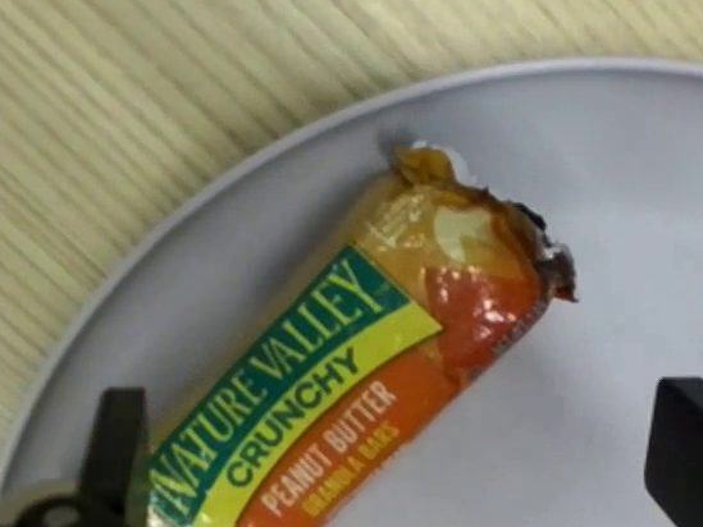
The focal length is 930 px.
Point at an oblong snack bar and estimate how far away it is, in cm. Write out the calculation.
Pixel: (446, 271)
Endpoints: (273, 317), (415, 435)
Size in the image = sqrt((415 - 273)^2 + (435 - 317)^2) = 185 px
Actual size: about 3.6 cm
Distance from the camera = focal length * actual size / size in the image = 930 * 3.6 / 185 = 18.1 cm
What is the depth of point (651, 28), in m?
0.198
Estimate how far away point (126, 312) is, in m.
0.202
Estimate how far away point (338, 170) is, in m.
0.196
